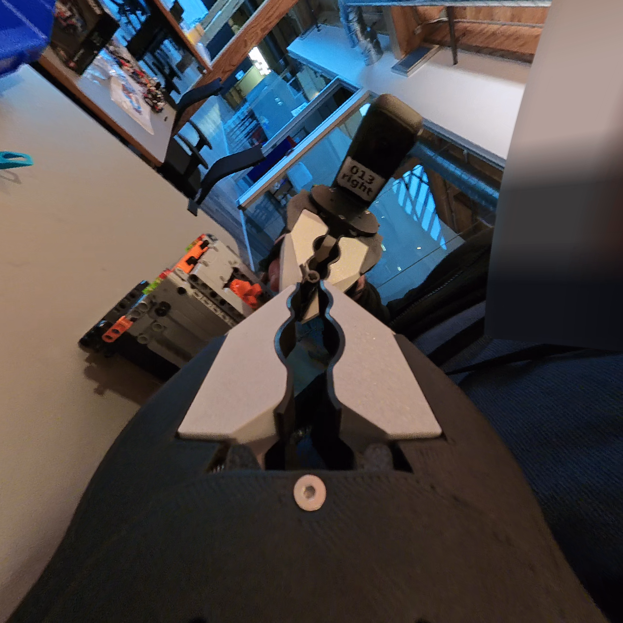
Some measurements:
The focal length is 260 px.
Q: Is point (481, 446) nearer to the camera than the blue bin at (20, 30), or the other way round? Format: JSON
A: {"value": "point (481, 446)"}
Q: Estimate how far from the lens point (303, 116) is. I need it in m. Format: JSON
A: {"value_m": 4.277}
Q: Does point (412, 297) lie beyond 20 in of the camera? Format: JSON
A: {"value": false}
